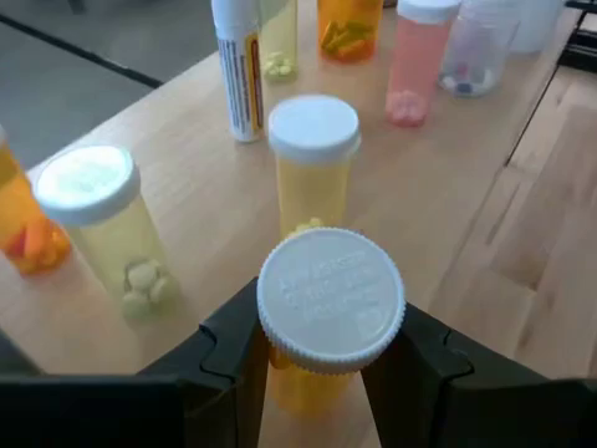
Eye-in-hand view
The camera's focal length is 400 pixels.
Input: Compute the depth of the pale yellow bottle @ x=312, y=122 in camera coordinates.
Output: 0.118 m
Input: is the white cap @ x=330, y=284 thinner than 0.05 m across
Output: yes
Input: what depth is the white cap @ x=330, y=284 at
Output: 0.077 m
